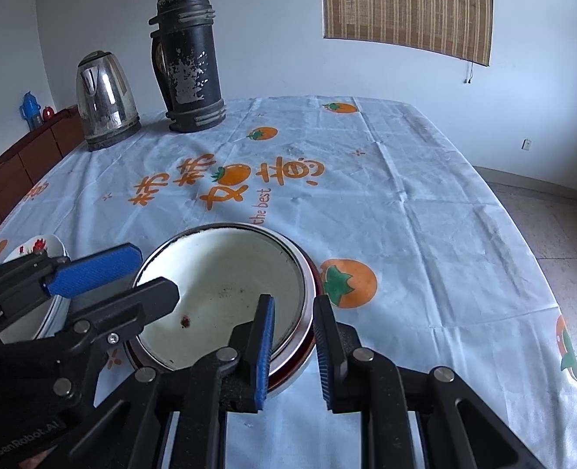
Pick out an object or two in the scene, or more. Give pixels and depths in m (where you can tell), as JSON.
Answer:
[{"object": "wooden cabinet", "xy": [4, 177]}, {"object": "black thermos", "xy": [188, 59], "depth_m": 0.402}, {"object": "blue tablecloth", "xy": [398, 204], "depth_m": 0.301}, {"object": "steel kettle", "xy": [104, 98], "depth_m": 0.464}, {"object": "red-rimmed bowl", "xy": [308, 343], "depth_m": 0.127}]

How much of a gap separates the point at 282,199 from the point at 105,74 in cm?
55.1

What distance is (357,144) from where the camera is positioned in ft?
1.38

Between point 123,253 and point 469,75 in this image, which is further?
point 469,75

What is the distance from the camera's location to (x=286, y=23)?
1.27 m

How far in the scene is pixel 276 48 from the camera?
4.573ft

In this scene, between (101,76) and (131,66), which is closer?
(101,76)

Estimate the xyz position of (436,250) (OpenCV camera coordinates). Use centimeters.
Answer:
(15.2, 1.7, 24.5)

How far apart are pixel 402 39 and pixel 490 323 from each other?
1.79 metres

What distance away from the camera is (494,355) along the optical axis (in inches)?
6.15

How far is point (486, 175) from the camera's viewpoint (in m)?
1.74

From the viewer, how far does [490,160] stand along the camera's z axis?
165.2 cm

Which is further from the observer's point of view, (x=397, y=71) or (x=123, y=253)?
(x=397, y=71)

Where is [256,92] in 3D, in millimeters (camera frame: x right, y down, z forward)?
(-221, -956, 1621)

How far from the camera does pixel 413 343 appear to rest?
0.584 ft

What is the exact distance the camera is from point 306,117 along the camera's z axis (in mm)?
520

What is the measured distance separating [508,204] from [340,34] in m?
1.74

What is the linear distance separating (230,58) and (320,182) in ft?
5.30
